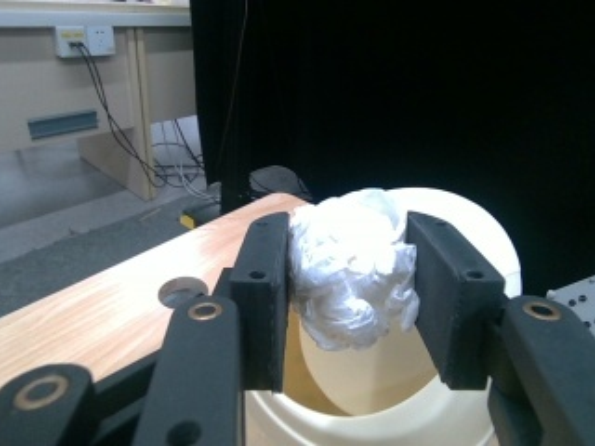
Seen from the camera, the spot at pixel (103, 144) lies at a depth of 1.83 meters.
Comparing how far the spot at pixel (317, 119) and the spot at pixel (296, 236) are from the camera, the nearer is the spot at pixel (296, 236).
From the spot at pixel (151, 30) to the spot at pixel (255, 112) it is 0.46 meters.
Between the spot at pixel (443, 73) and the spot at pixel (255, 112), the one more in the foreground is the spot at pixel (443, 73).
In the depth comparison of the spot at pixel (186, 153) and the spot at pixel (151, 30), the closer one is the spot at pixel (151, 30).
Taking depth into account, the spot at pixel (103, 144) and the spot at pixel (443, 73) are 1.49 meters apart.
